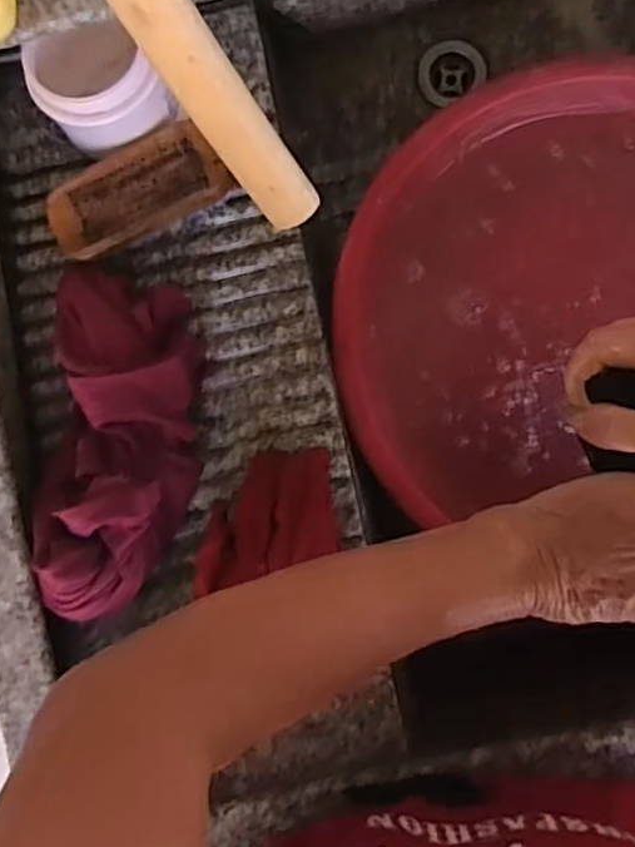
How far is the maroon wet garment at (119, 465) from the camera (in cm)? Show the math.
Edges: (119, 274), (82, 625)
Real size ≈ 23.1 cm
Apparent size = √((119 - 82)² + (625 - 274)²) = 353 px
Focal length ≈ 750 px
Distance from the camera = focal length × real size / apparent size = 750 × 23.1 / 353 = 49.1 cm
